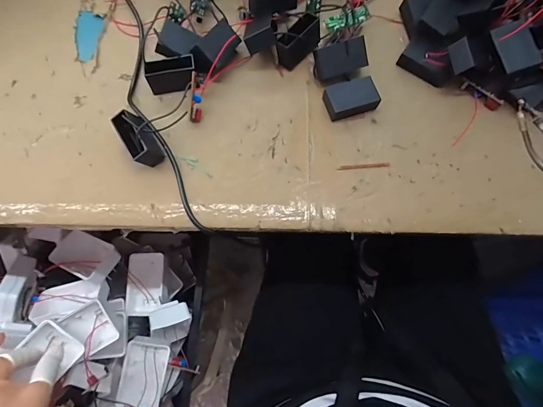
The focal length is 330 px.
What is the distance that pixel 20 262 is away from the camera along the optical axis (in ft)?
1.61

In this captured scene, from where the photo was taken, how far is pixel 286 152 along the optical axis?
1.058ft

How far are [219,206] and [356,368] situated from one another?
0.28 m

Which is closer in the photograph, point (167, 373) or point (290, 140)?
point (290, 140)

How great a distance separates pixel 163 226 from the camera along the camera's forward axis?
30.4cm

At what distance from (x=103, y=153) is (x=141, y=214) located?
75 millimetres

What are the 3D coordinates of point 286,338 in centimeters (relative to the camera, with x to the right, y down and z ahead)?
(2.1, 18.7, 46.2)

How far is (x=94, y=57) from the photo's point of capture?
0.35 meters

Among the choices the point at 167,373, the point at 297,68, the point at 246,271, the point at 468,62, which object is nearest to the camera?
the point at 468,62

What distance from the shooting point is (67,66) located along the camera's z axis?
1.133 feet

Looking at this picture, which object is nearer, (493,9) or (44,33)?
(493,9)

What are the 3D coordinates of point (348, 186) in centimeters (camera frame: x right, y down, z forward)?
(7.3, -1.6, 31.6)

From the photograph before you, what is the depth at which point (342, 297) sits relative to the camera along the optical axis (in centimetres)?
50.1

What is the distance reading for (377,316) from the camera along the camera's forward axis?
0.49 m

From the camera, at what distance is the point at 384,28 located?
361 mm

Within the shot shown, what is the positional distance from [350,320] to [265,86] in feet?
1.12

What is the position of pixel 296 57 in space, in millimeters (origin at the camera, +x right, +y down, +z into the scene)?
(25, -146, 333)

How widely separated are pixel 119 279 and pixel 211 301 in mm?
551

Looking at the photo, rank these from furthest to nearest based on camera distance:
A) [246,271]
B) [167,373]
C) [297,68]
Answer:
[246,271], [167,373], [297,68]

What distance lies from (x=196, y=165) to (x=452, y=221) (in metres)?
0.25

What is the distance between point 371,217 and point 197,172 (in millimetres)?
168

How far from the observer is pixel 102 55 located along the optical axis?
1.140 ft

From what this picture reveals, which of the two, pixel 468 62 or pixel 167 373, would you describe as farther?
pixel 167 373
